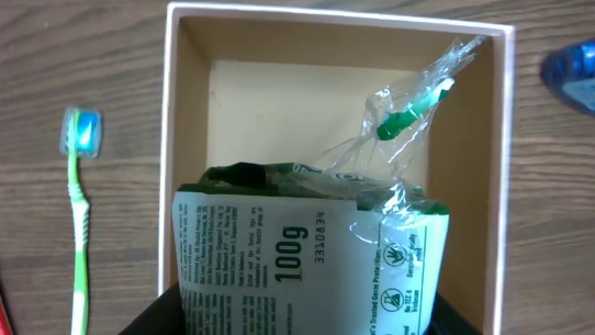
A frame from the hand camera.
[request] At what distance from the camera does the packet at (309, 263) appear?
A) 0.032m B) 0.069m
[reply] B
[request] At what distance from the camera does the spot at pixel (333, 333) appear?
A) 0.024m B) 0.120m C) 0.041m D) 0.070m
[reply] D
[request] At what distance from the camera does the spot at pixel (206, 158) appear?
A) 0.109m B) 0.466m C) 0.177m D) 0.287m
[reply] D
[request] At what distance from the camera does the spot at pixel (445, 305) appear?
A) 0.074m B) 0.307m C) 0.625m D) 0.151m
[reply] A
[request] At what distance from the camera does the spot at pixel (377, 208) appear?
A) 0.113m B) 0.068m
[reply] B
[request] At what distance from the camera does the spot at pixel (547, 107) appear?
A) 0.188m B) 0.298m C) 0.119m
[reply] B
